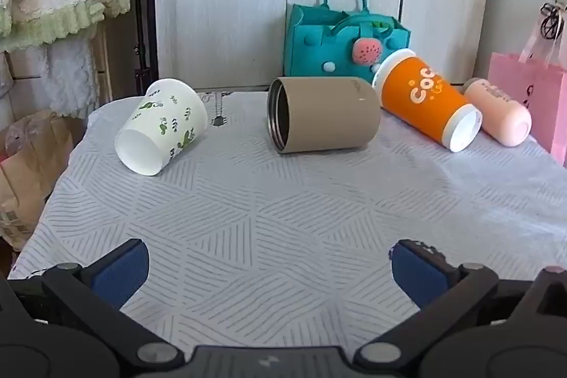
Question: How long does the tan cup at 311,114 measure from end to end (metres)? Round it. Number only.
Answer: 0.12

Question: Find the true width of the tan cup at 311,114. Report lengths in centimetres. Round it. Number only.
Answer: 7

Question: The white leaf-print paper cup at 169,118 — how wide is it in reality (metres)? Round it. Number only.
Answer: 0.06

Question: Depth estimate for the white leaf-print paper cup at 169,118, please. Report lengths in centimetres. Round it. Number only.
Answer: 33

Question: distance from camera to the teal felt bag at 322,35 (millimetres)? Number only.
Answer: 805

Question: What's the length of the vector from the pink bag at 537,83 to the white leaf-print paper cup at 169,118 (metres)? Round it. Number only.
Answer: 0.94

